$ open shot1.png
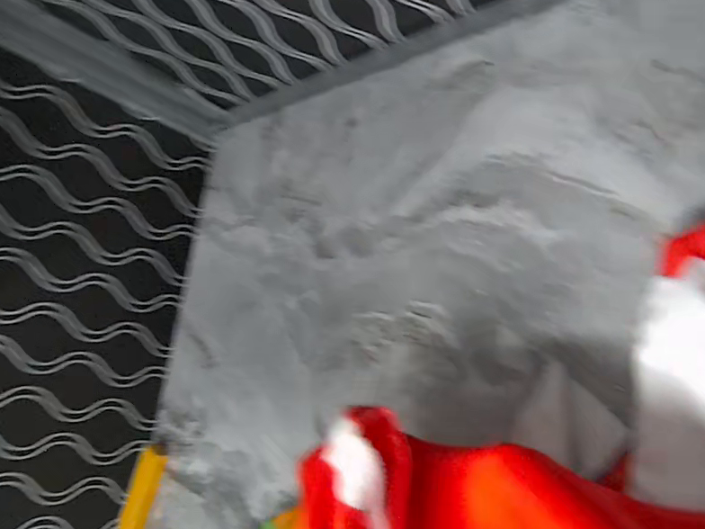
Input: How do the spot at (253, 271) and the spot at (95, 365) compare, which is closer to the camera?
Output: the spot at (253, 271)
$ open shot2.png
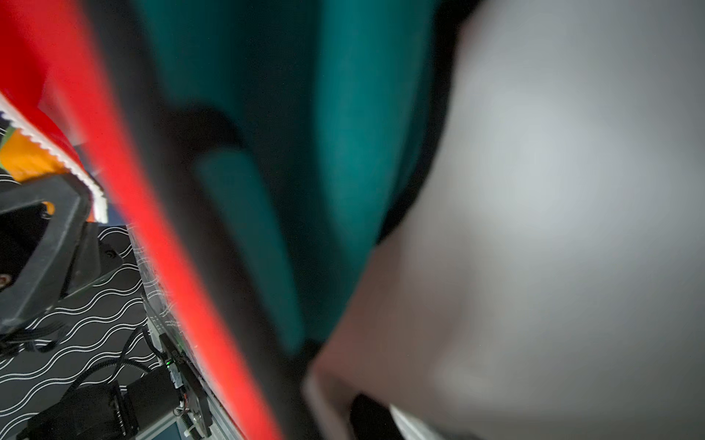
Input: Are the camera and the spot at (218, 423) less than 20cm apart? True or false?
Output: false
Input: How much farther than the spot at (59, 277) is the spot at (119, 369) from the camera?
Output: 41.8cm
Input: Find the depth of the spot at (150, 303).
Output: 50.3cm
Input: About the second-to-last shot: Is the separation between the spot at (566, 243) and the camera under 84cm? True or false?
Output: true
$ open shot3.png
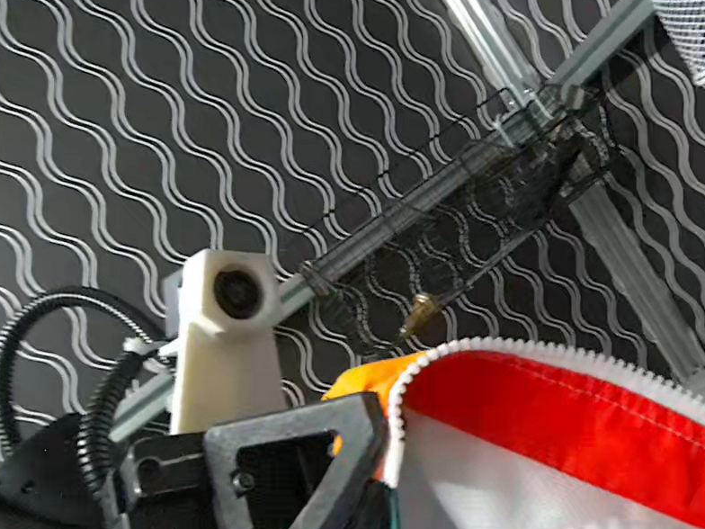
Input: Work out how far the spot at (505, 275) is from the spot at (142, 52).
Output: 47.3cm
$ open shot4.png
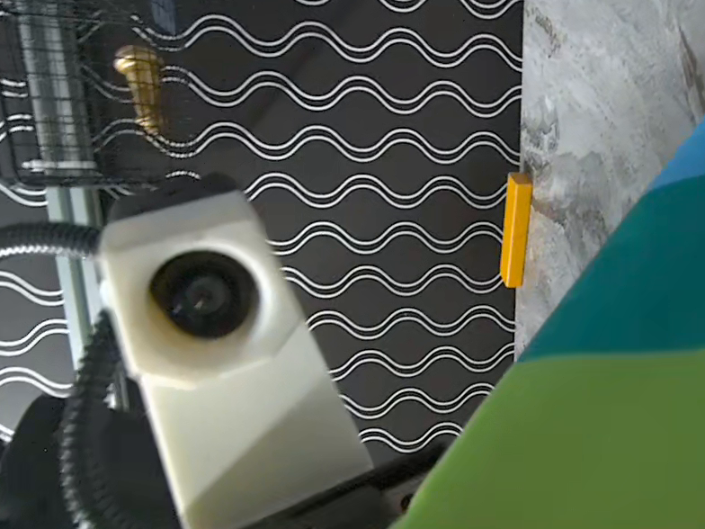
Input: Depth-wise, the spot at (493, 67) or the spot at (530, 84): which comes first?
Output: the spot at (530, 84)
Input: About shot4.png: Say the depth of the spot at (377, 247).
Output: 62.1cm
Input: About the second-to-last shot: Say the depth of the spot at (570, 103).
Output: 65.1cm
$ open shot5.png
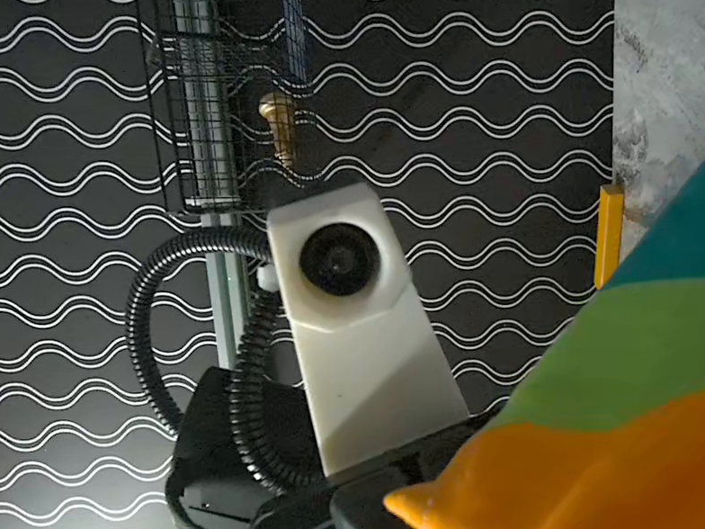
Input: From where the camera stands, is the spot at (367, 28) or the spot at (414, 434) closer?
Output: the spot at (414, 434)
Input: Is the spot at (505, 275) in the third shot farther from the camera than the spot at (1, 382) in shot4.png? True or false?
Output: true
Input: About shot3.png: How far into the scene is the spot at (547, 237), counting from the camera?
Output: 79.8cm
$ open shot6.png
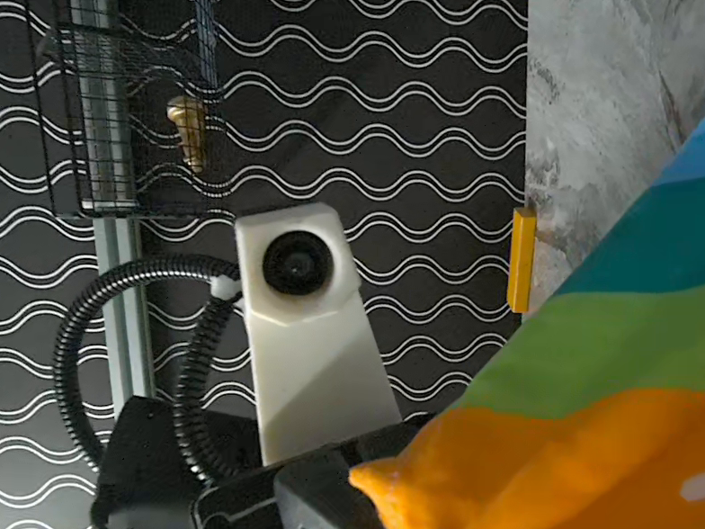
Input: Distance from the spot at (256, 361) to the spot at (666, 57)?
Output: 25.4cm
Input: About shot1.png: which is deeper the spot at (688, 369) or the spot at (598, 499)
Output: the spot at (688, 369)
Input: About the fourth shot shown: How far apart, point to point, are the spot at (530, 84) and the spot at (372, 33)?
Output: 16.4cm
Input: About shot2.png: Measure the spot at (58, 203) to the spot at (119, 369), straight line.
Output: 65.2cm
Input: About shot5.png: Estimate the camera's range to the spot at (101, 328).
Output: 70.2cm
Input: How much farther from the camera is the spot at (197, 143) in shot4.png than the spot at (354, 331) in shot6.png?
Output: 40.3cm
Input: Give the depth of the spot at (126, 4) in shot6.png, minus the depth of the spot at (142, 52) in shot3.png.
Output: -11.4cm
